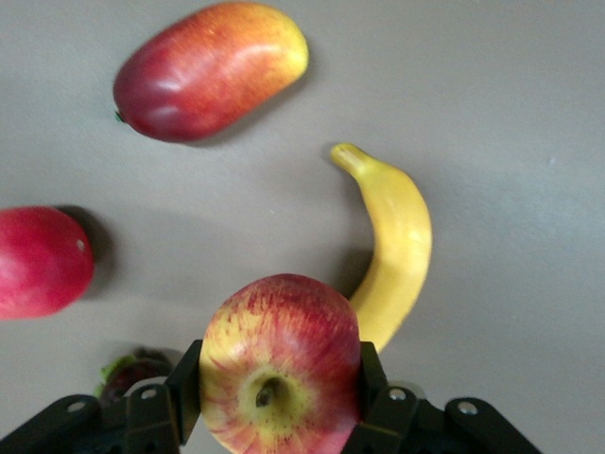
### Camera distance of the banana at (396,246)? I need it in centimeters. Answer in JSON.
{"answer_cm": 24}

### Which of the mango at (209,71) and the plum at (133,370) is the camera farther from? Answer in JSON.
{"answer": "plum"}

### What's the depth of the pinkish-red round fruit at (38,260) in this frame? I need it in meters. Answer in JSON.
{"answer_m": 0.22}

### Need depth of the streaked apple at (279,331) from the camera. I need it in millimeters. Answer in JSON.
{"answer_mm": 128}

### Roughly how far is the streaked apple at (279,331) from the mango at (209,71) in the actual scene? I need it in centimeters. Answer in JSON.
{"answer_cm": 15}

